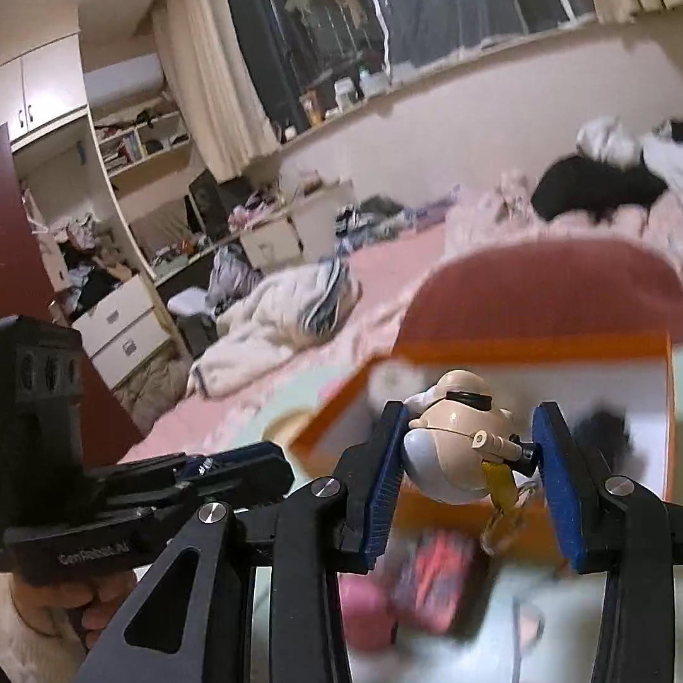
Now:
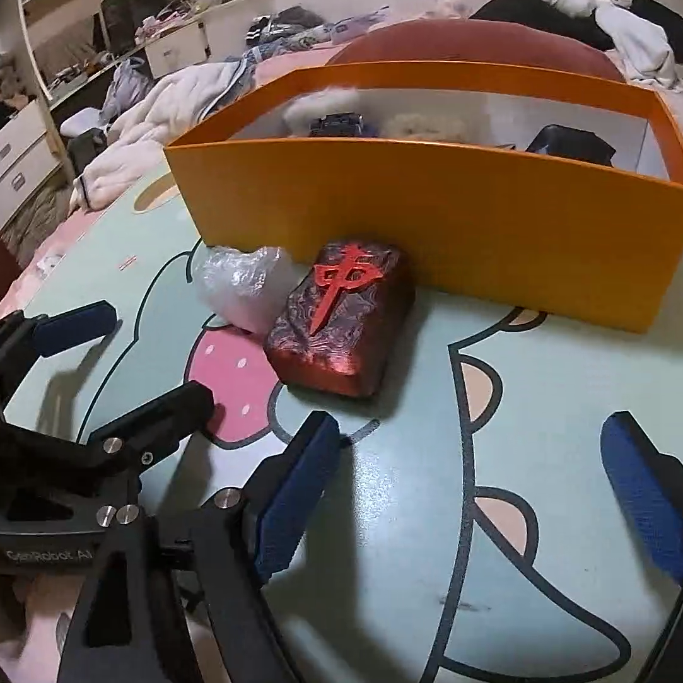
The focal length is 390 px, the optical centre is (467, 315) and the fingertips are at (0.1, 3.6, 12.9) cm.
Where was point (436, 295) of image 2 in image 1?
[507, 553]
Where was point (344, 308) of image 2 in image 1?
[438, 587]
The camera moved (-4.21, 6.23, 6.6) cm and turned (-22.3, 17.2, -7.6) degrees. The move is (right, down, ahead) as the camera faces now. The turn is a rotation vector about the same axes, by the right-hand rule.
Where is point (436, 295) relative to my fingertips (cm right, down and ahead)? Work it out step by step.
Same point in image 1: (507, 553)
Lens distortion: too large to triangulate
Depth by eye ~ 16.1 cm
Right of the camera = (x - centre x) * depth / focal length = (436 - 467) * 16.1 / 390 = -1.3 cm
Down from the camera = (y - centre y) * depth / focal length = (295 - 315) * 16.1 / 390 = -0.8 cm
Offset = (right, down, depth) - fingertips = (-1.3, -0.8, 16.1) - (0.1, 3.6, 12.9) = (-1.4, -4.4, 3.2) cm
Would closing now pinch that exact spot? no
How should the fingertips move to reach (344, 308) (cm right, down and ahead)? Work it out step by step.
Same point in image 1: (438, 587)
Lens distortion: too large to triangulate
Depth by eye ~ 12.2 cm
Right of the camera ~ -4.0 cm
Down from the camera ~ -0.2 cm
Offset = (right, down, depth) - fingertips = (-4.0, -0.2, 12.2) - (0.1, 3.6, 12.9) = (-4.1, -3.8, -0.7) cm
Would closing now pinch that exact spot? no
